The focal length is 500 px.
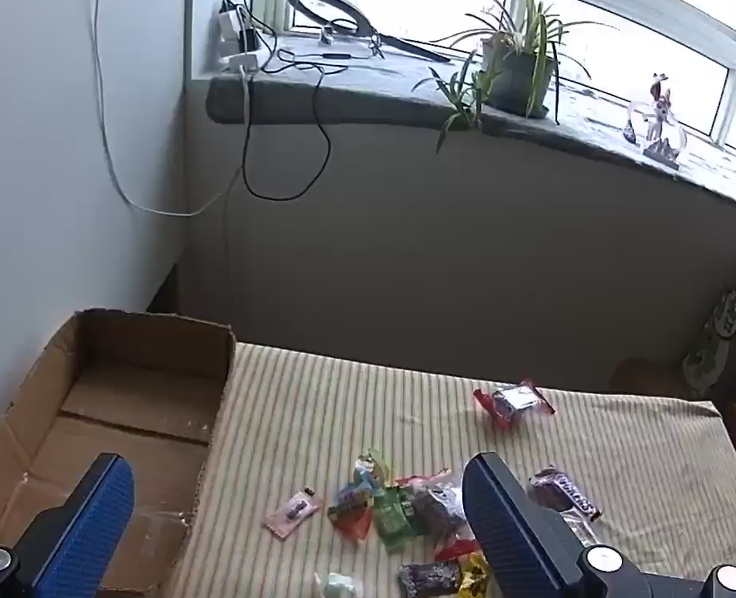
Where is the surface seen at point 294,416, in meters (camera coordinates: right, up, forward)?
(-0.067, -0.108, 0.445)

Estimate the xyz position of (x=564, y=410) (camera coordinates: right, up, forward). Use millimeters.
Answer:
(222, -119, 510)

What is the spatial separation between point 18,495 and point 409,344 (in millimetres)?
776

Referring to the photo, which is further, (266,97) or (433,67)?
(433,67)

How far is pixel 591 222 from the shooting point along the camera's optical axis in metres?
0.83

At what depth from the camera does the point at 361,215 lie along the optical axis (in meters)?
0.83

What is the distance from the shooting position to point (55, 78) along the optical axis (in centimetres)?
36.6

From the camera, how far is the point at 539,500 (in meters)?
0.41

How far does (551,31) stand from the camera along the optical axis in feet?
2.44

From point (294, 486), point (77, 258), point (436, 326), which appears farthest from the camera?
point (436, 326)

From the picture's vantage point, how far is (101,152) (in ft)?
1.61

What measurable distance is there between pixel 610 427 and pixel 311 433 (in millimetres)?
335

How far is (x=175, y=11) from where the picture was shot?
23.87 inches

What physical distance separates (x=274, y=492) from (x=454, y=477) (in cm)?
15.8

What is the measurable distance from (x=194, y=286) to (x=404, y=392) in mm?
581

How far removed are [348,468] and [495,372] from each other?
68.0 centimetres

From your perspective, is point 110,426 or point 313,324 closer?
point 110,426

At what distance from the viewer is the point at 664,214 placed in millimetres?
808

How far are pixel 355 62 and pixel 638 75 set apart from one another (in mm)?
1059

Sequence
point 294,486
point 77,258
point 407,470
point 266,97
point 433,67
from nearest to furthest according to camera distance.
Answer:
point 294,486 → point 407,470 → point 77,258 → point 266,97 → point 433,67

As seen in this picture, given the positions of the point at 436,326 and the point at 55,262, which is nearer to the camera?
the point at 55,262

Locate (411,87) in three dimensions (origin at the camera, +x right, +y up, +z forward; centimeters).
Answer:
(8.5, 37.4, 81.9)

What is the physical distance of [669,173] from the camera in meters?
0.76
